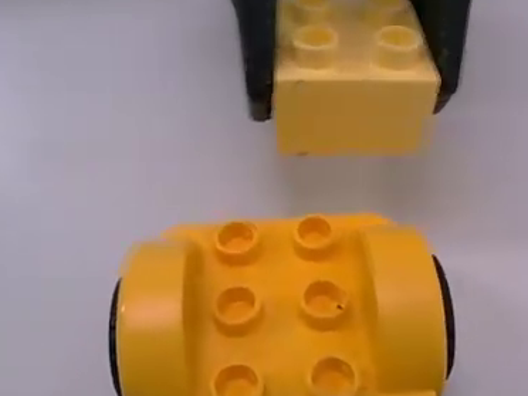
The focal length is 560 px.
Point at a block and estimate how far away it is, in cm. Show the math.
Position in the image: (355, 102)
Endpoints: (276, 73), (437, 73)
Size in pixels = 437 - 276 = 161 px
Actual size ~ 3.2 cm
Distance = focal length * actual size / size in pixels = 560 * 3.2 / 161 = 11.1 cm
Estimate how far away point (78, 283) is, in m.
0.136
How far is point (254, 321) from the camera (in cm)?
10.1
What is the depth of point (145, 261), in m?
0.100
